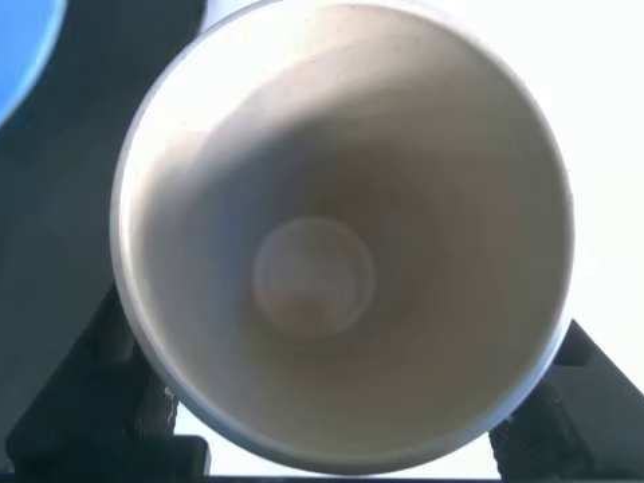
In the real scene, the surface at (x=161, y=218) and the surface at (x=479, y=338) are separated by 6.5 centimeters, point to point.
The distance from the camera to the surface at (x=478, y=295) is 9.4 centimeters.
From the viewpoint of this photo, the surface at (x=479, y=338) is 8.7 centimeters away.
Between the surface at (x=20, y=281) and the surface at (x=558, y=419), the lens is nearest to the surface at (x=558, y=419).
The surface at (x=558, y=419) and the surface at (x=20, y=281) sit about 29.9 centimeters from each other.
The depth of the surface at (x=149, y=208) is 7.5 centimeters.
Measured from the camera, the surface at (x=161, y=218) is 8.0 centimeters away.
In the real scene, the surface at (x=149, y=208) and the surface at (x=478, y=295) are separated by 6.8 centimeters, point to point.
